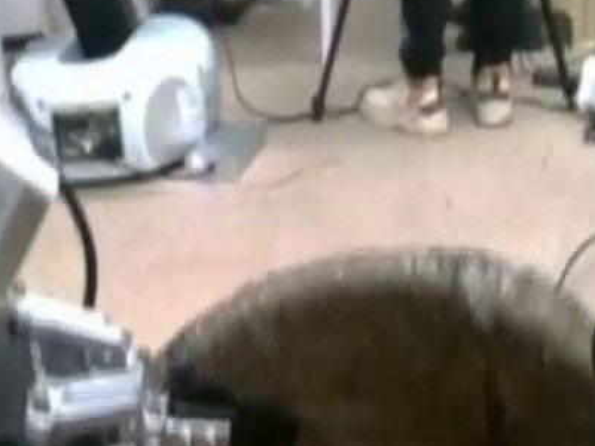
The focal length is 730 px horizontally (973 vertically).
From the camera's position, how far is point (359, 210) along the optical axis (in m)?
1.616

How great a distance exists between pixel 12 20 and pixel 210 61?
1338 mm

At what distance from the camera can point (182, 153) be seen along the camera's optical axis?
184.8cm

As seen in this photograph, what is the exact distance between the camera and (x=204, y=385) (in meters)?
0.317

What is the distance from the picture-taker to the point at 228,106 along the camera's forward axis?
7.265 ft

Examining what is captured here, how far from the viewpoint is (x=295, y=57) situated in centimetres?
258.3

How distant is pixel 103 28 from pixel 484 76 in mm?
984

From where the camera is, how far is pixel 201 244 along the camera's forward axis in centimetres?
152.5

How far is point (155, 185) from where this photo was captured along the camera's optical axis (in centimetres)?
178.2

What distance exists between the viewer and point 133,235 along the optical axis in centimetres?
156.2

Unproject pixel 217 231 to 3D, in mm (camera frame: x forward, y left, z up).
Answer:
(1573, 174, -15)

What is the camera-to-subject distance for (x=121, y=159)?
177.7 cm

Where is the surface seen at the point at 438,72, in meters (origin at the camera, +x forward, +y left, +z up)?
(1.969, -0.356, 0.287)

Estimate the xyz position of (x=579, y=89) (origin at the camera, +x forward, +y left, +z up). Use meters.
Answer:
(1.968, -0.708, 0.246)

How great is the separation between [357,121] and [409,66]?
0.606 feet
